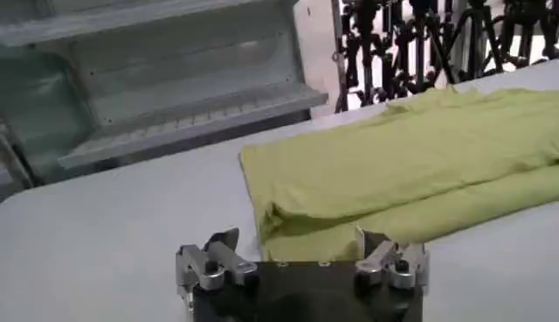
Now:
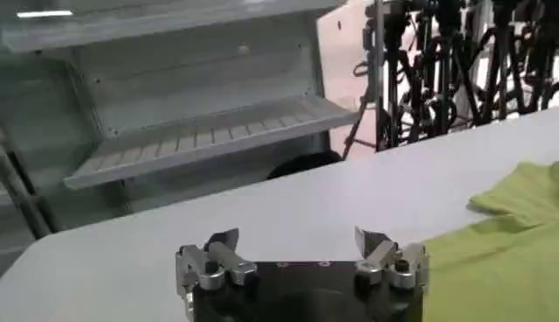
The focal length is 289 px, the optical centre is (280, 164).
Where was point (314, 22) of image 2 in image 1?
[292, 9]
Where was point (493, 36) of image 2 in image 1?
[470, 17]
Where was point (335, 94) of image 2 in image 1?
[315, 79]
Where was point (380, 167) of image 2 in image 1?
[308, 130]
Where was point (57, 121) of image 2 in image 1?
[53, 109]
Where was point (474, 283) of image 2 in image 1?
[325, 199]
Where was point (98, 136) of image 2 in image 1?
[93, 124]
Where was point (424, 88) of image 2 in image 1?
[399, 71]
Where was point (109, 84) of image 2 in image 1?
[102, 76]
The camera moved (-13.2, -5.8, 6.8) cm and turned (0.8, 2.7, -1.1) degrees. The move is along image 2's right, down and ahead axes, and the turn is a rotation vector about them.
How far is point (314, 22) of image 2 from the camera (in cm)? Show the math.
In image 1: (292, 9)
Lens distortion: small
Without the rotation = (292, 9) rotated by (-0.8, -2.7, 1.1) degrees = (281, 14)
Parallax in x = 281 - 314 = -33 px
Pixels from centre = 281 - 280 = 1 px
Depth = (focal length * move right - pixels from centre * move ahead) / parallax = (289 * (-13.2) - 1 * 6.8) / (-33) = (-3814.8 - 6.8) / (-33) = -3821.6 / (-33) = 115.8 cm
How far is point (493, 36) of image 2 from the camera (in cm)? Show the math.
In image 1: (470, 17)
Lens distortion: small
Without the rotation = (470, 17) rotated by (-0.8, -2.7, 1.1) degrees = (452, 30)
Parallax in x = 452 - 493 = -41 px
Pixels from centre = 452 - 280 = 172 px
Depth = (focal length * move right - pixels from centre * move ahead) / parallax = (289 * (-13.2) - 172 * 6.8) / (-41) = (-3814.8 - 1169.6) / (-41) = -4984.4 / (-41) = 121.6 cm
